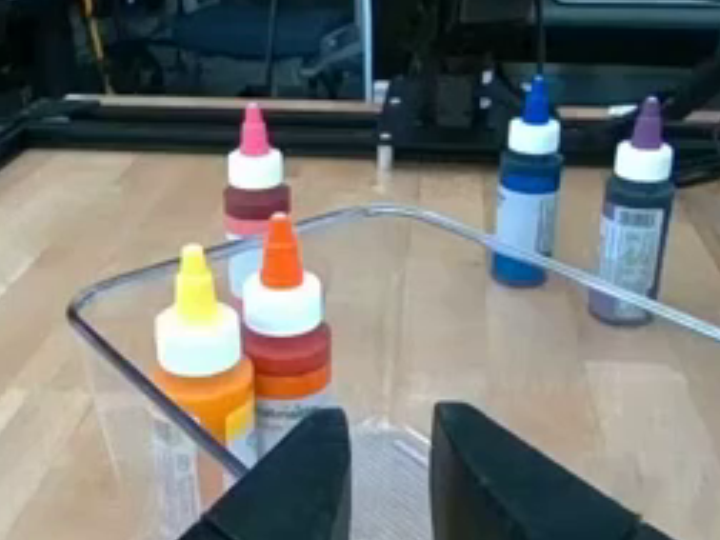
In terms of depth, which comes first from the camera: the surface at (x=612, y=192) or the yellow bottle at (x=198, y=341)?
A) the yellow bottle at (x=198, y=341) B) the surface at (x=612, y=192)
A) the yellow bottle at (x=198, y=341)
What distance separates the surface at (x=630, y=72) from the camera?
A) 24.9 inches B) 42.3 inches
B) 42.3 inches
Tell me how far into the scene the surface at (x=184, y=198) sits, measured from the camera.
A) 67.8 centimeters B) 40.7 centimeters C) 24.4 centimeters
A) 67.8 centimeters
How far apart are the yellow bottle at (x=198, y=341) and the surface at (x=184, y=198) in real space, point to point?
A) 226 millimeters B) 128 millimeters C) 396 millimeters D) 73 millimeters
C) 396 millimeters
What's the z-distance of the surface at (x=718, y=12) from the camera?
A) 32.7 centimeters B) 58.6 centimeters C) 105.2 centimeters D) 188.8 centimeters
C) 105.2 centimeters
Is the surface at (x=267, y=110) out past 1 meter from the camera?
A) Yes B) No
B) No
